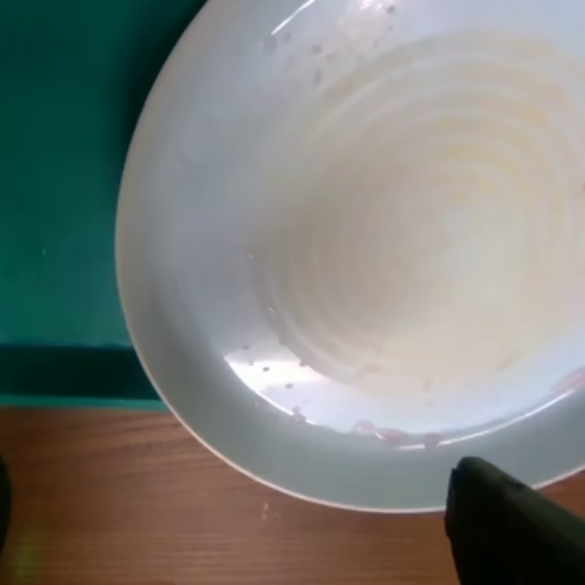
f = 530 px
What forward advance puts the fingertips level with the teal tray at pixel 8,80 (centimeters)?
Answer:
~7.5 centimeters.
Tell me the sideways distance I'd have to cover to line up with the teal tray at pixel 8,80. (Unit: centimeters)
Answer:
Left by 5.7 centimeters.
